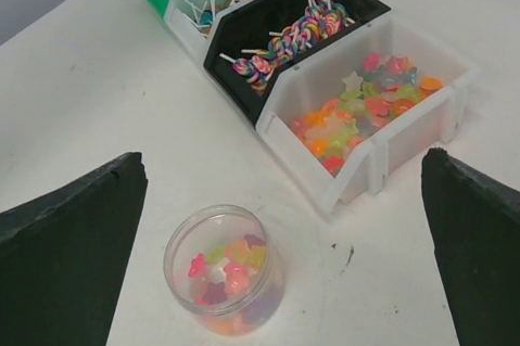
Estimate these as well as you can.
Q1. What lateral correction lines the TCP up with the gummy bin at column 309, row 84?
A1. 2.4 cm to the right

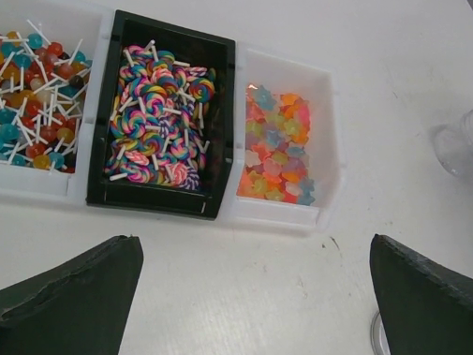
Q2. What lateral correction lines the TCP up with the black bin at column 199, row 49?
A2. 5.9 cm to the left

